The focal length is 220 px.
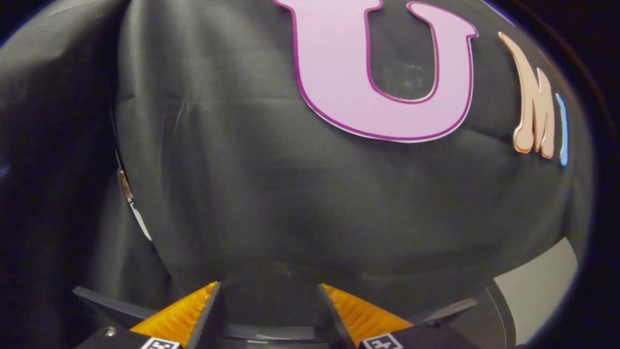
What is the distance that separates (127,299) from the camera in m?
0.197

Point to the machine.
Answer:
[486,328]

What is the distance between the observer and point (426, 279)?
0.404m

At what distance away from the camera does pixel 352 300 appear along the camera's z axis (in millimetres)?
110

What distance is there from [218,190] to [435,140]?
1.140ft

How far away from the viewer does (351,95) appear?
28.8cm

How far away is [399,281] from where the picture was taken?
1.325 ft

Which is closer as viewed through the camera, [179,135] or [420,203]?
[179,135]

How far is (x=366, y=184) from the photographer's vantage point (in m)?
0.342

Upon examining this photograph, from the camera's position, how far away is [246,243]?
359 mm

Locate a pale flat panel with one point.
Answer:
[541,284]

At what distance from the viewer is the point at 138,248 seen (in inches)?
9.94

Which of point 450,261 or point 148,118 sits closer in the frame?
point 148,118

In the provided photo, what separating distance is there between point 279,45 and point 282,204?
0.916 ft

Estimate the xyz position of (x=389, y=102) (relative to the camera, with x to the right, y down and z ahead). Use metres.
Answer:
(0.114, -0.118, 0.286)

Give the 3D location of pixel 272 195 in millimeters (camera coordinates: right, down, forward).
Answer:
(-59, 38, 342)

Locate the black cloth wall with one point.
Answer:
(255, 172)

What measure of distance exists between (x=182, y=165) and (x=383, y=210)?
32.3 cm

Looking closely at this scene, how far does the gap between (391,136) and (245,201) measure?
25.1 centimetres
